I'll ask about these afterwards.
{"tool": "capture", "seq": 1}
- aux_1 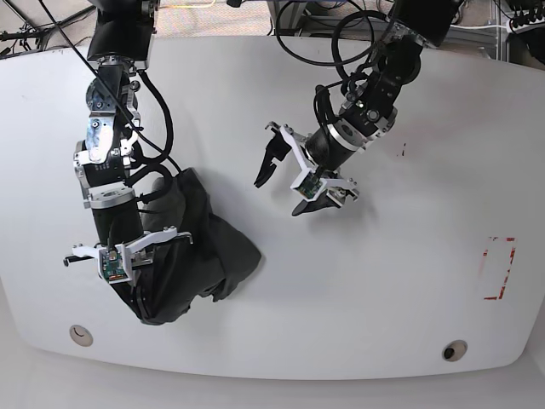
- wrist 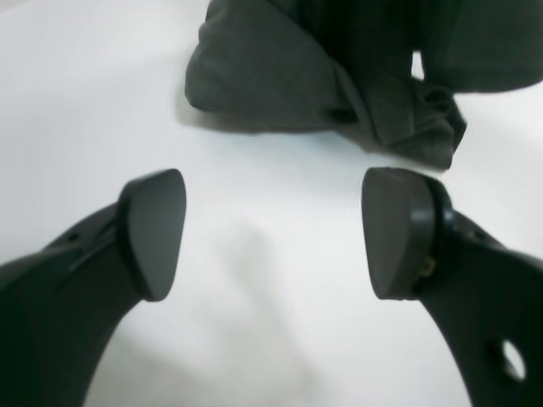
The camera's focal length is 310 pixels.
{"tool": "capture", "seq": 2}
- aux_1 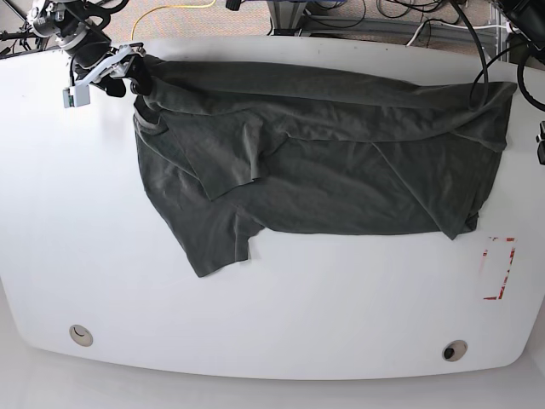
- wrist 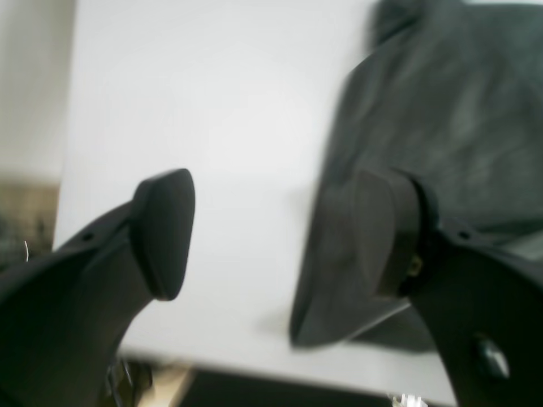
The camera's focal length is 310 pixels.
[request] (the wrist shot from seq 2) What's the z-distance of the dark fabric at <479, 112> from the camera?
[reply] Approximately 0.250 m
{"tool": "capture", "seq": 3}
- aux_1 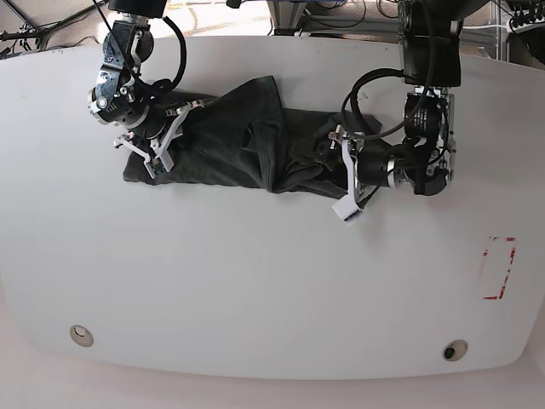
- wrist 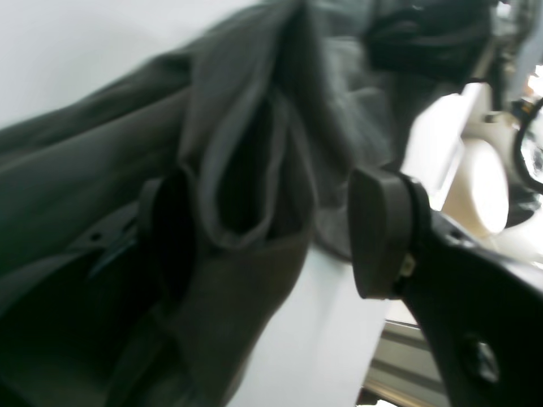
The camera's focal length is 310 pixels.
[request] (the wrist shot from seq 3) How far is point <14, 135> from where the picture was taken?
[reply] Approximately 0.115 m
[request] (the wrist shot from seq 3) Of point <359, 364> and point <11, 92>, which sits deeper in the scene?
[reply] Point <359, 364>
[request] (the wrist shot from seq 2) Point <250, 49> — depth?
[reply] Approximately 0.277 m
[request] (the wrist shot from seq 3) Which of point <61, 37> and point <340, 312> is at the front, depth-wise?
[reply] Point <61, 37>
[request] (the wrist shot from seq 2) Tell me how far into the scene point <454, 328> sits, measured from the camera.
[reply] Approximately 0.072 m
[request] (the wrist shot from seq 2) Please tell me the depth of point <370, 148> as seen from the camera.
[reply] Approximately 0.258 m
